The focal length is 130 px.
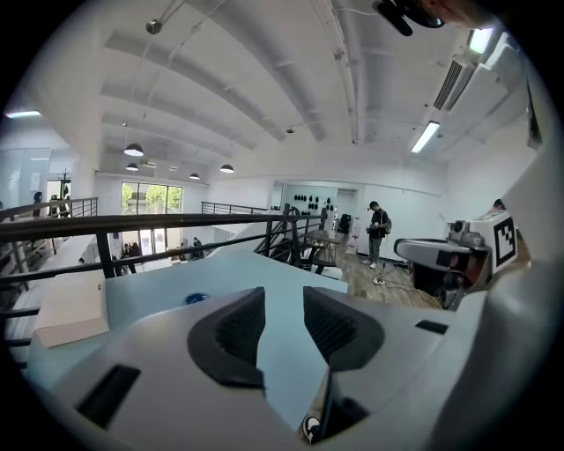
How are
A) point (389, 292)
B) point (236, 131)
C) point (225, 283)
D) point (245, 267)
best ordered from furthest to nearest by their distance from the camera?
point (236, 131) > point (389, 292) > point (245, 267) > point (225, 283)

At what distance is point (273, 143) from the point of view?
475.9 centimetres

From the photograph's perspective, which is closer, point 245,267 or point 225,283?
point 225,283

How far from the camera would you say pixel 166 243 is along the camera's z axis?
578.8 cm

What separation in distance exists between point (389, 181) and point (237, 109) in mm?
4544

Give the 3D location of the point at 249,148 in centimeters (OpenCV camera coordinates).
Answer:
(-137.7, -320.2, 497.6)

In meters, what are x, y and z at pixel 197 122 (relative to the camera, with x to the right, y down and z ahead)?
(-2.587, -3.125, 3.024)

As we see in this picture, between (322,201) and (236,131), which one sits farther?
(322,201)

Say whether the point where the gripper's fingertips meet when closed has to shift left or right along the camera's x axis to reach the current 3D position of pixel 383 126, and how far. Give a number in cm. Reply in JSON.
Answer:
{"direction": "right", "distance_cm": 249.5}

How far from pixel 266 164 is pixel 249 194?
1.452m

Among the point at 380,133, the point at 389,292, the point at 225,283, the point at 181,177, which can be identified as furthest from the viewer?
the point at 181,177

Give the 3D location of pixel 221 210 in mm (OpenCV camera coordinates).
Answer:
(-2966, -702, 6063)

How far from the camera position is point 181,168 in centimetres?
510.6

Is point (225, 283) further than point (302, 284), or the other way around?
point (302, 284)

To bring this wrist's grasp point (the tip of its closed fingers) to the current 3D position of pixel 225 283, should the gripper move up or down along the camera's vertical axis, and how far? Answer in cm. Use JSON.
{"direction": "down", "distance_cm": 21.0}

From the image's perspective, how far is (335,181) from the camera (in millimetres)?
3902

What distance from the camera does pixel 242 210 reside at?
225.32 inches

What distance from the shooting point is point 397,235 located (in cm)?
308.3

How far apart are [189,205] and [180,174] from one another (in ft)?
5.173

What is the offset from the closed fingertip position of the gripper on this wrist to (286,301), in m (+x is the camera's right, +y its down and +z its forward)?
(0.007, 0.252, 0.378)

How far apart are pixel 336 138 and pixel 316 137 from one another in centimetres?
64.6

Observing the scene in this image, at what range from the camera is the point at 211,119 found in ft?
10.522

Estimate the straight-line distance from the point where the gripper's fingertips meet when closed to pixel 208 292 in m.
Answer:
0.516

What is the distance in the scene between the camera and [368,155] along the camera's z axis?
10.770ft

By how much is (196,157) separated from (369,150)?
7027mm

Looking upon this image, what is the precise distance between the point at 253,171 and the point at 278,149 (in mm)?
1388

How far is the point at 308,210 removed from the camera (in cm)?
598.8
